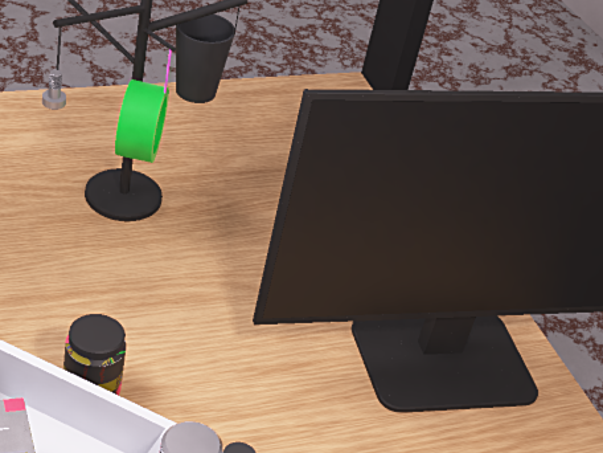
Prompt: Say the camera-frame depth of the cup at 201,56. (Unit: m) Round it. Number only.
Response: 1.6

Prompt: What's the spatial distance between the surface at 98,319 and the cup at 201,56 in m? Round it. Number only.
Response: 0.4

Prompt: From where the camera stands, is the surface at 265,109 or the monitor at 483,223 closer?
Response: monitor at 483,223

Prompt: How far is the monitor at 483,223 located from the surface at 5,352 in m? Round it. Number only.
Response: 0.6

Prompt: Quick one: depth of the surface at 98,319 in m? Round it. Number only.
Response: 1.5

